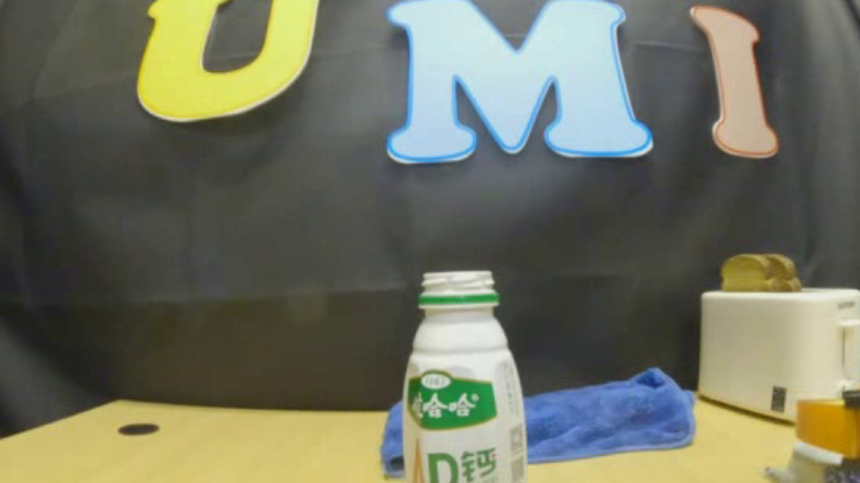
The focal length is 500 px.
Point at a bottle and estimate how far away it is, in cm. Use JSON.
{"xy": [462, 386], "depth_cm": 23.2}
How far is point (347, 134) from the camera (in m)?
0.66
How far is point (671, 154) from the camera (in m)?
0.68
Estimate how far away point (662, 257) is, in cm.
68.2
